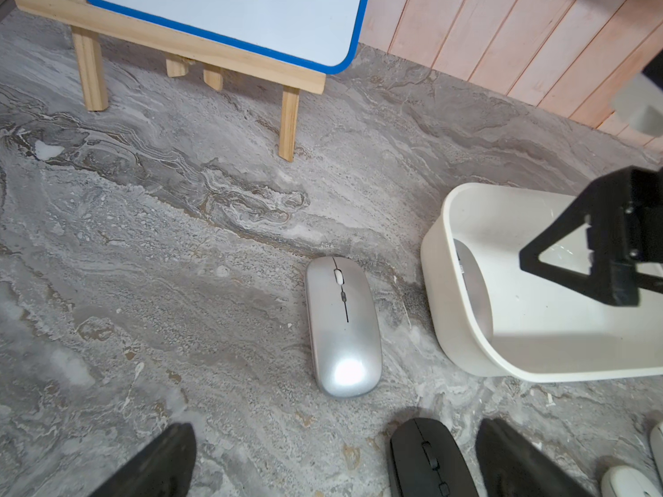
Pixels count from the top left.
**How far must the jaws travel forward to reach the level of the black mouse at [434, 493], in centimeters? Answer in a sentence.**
Ignoring sideways offset, the black mouse at [434, 493] is ahead of the fingertips along the approach axis by 4.9 cm.

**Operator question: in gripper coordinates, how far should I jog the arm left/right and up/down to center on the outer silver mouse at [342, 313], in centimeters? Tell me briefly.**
It's 0.4 cm right and 5.2 cm down.

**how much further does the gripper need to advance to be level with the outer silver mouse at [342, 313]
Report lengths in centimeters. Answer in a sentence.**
The forward offset of the outer silver mouse at [342, 313] from the gripper's fingertips along the gripper's pointing direction is 12.9 cm.

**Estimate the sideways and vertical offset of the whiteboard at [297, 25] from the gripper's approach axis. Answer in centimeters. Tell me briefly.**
Shift 3.0 cm left and 13.5 cm up.

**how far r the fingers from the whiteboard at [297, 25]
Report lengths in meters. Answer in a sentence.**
The whiteboard at [297, 25] is located 0.262 m from the end effector's fingertips.

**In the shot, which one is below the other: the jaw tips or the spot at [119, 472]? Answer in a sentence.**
In the shot, the spot at [119, 472] is below the jaw tips.

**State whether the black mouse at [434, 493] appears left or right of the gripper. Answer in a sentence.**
Measured against the claw, the black mouse at [434, 493] lies right.

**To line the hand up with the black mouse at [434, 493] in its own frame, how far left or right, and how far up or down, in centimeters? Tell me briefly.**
The gripper should go 6.4 cm right and 12.8 cm down.

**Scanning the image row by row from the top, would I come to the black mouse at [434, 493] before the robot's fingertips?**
No.

